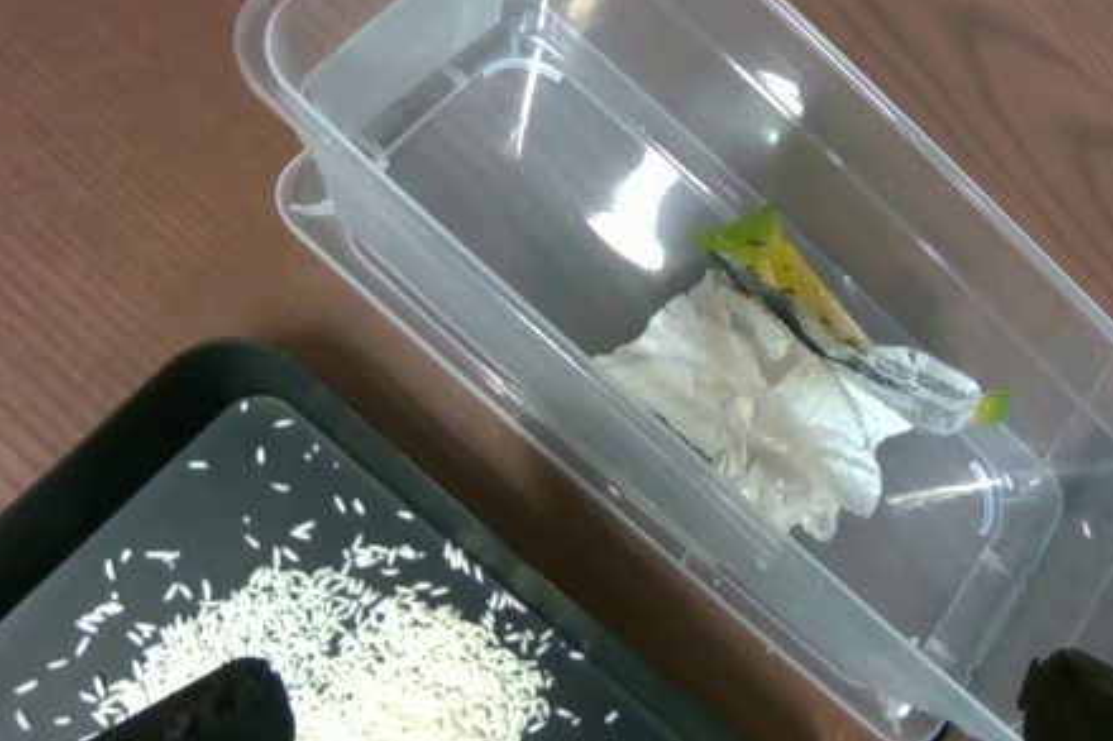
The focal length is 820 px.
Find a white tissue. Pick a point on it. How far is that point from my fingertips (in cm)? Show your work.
Where the fingertips would meet: pixel (642, 699), depth ≈ 9.5 cm
White tissue: pixel (765, 405), depth ≈ 29.6 cm
Forward = object depth − fingertip depth = 29.6 − 9.5 = 20.1 cm
Right of the fingertips ≈ 4.2 cm
Down from the fingertips ≈ -3.5 cm
Total distance = √(forward² + right² + down²) = √(20.1² + 4.2² + (-3.5)²) = 20.8 cm
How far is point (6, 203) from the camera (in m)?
0.28
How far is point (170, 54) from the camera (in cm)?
30.5
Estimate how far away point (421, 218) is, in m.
0.21
